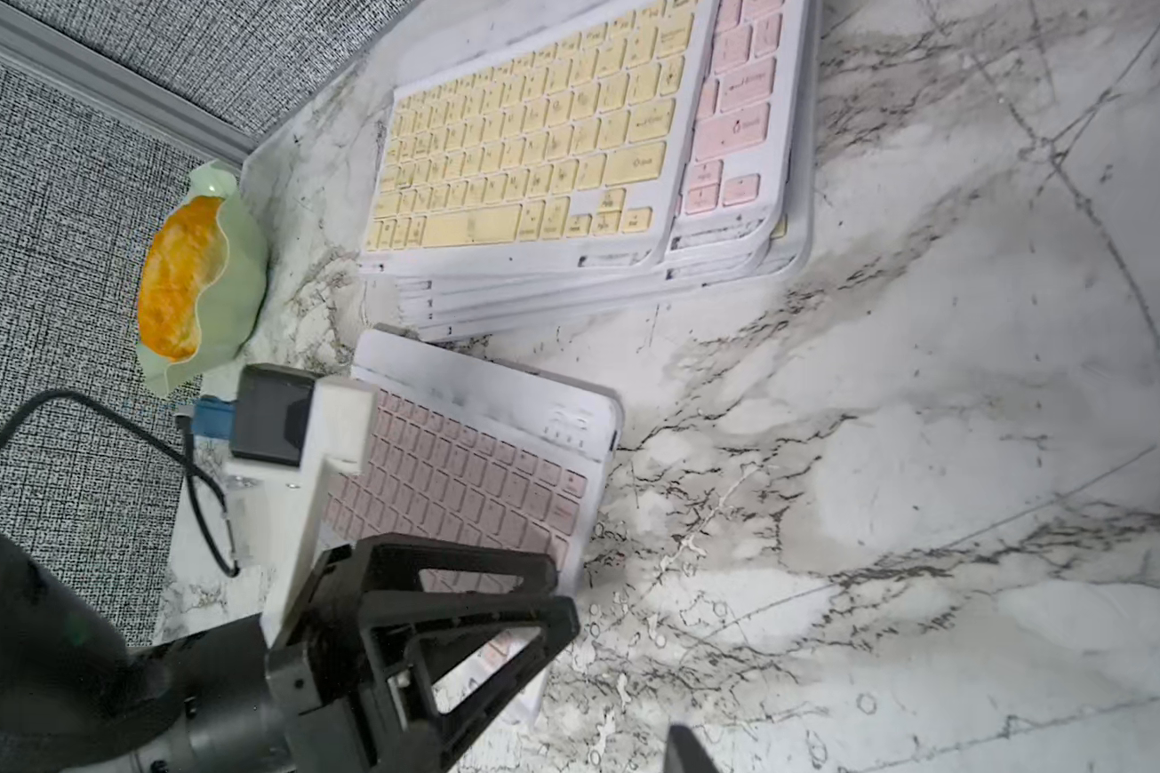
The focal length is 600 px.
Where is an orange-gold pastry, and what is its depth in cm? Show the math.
Position in the image: (181, 260)
Edges: (158, 353), (200, 196)
Span in the image = √((200 - 158)² + (353 - 196)²) = 163 px
Physical span ≈ 14.4 cm
Depth = focal length · physical span / span in the image = 600 · 14.4 / 163 = 53.0 cm
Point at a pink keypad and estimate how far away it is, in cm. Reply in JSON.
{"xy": [448, 482], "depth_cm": 35.3}
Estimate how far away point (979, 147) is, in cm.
19.5
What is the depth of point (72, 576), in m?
0.67
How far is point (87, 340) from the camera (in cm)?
69.1
